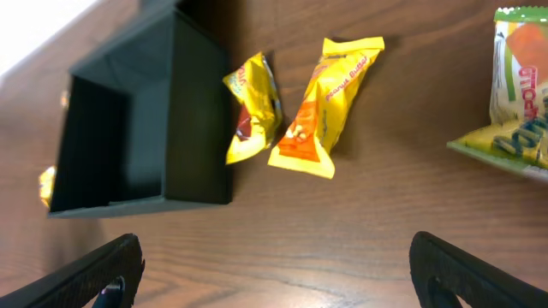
<question>If a card slides sideways across the lens and the Apollo packet at (520, 58) is still visible after the yellow candy packet at (300, 154) is hidden, which side did the card come from, right or left?</question>
<answer>left</answer>
<question>If a bug swapped left and right in a detector, which object would it wrongly call the right one, the yellow candy packet at (300, 154) or the Apollo packet at (520, 58)?</question>
<answer>the yellow candy packet</answer>
